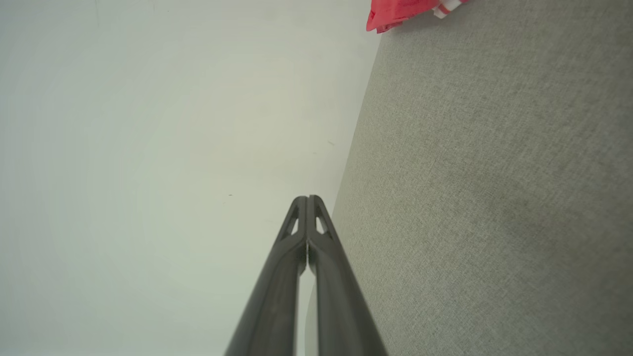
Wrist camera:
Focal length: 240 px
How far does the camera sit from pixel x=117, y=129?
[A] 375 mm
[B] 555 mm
[B] 555 mm
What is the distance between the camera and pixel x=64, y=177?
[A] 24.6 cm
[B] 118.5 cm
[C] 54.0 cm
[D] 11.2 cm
[C] 54.0 cm
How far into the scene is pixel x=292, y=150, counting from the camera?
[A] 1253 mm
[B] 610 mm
[B] 610 mm
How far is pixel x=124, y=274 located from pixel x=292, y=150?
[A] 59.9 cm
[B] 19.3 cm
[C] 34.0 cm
[A] 59.9 cm
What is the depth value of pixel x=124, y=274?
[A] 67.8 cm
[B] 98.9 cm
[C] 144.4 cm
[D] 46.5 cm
[A] 67.8 cm
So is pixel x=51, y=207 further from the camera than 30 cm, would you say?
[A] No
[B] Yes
[B] Yes
